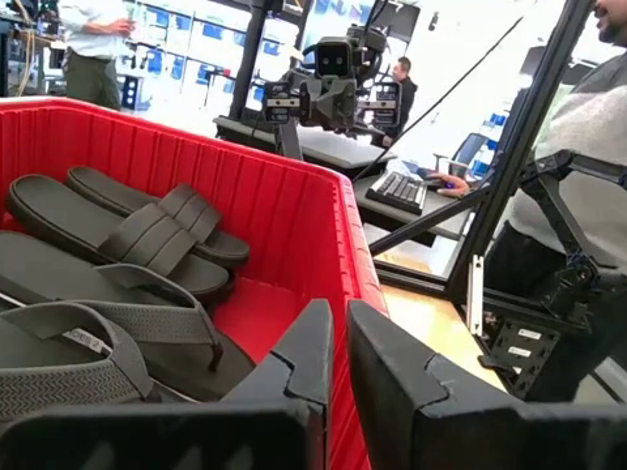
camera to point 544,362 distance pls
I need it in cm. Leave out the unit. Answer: 88.4
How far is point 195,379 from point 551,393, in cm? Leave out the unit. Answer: 93.9
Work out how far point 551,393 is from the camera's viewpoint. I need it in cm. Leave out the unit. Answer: 100.3
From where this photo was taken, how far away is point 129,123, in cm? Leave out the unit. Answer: 57.9
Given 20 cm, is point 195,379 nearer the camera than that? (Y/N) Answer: N.
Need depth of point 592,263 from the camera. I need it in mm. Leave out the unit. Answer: 819
